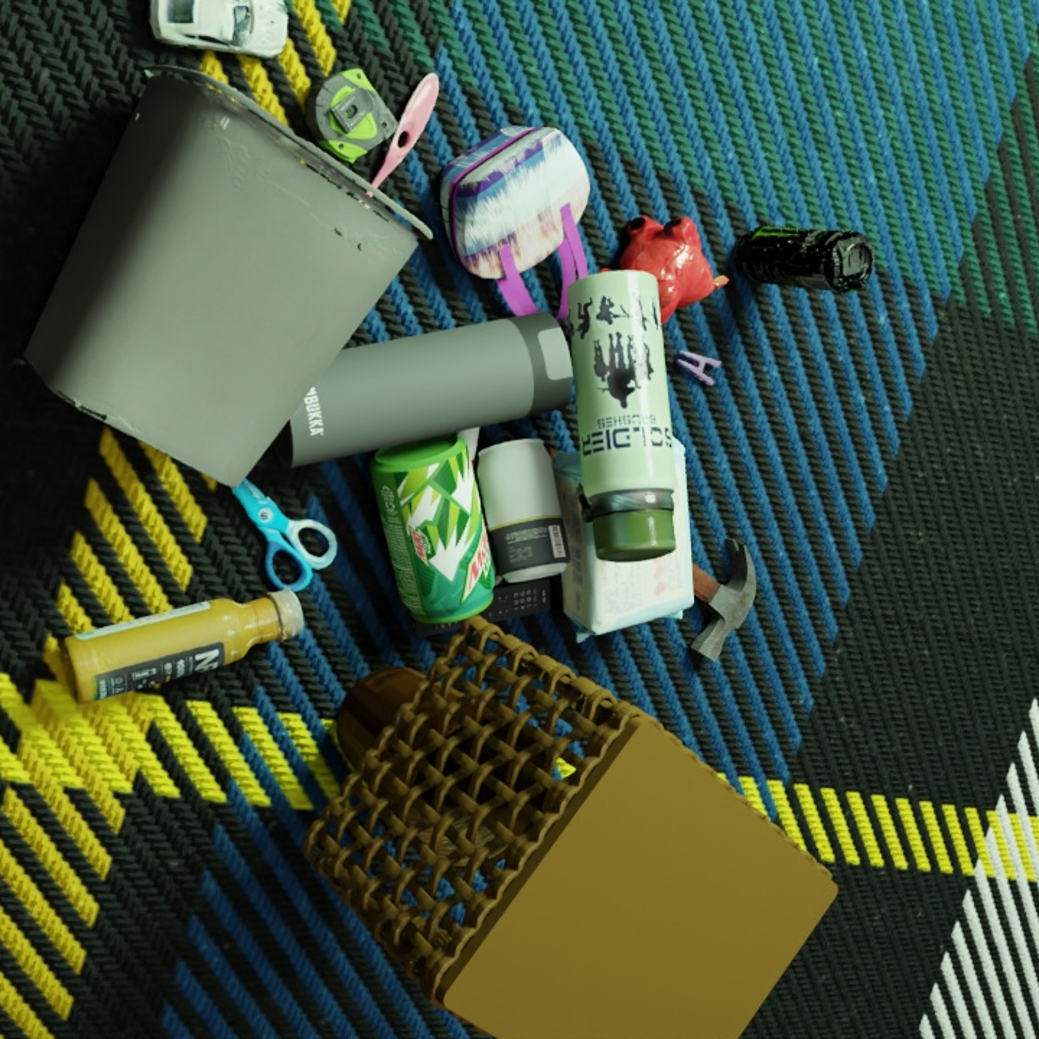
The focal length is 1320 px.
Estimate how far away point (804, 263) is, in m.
1.161
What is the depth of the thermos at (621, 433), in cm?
108.2
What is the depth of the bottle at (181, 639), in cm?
104.1
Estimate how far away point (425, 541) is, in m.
1.063
